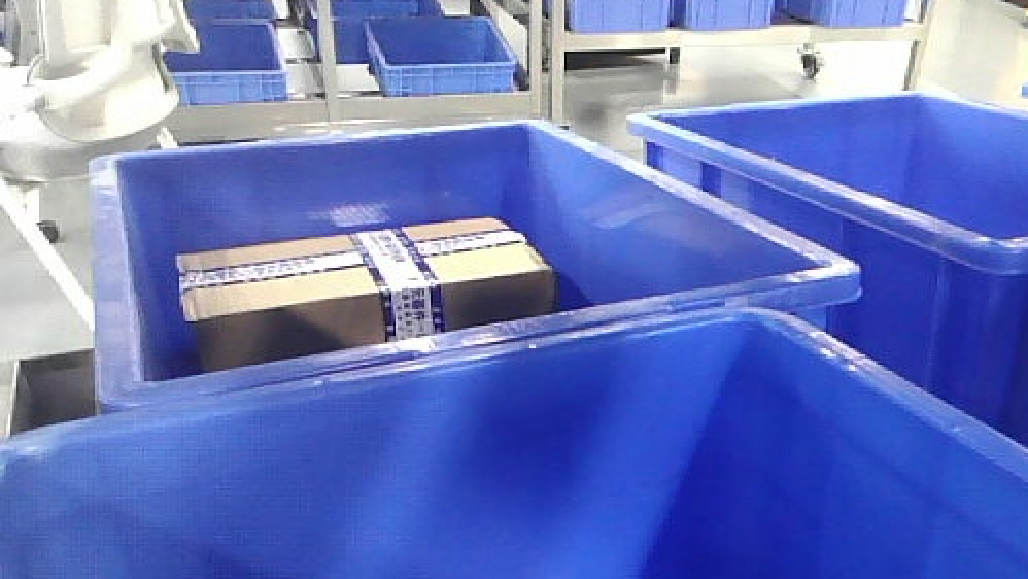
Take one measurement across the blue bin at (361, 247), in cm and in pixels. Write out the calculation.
Physical size ≈ 34.8 cm
Edges: (96, 286), (706, 197)
Size in pixels = √((706 − 96)² + (286 − 197)²) = 616 px
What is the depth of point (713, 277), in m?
0.619
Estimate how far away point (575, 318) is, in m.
0.458
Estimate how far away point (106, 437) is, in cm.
36.0
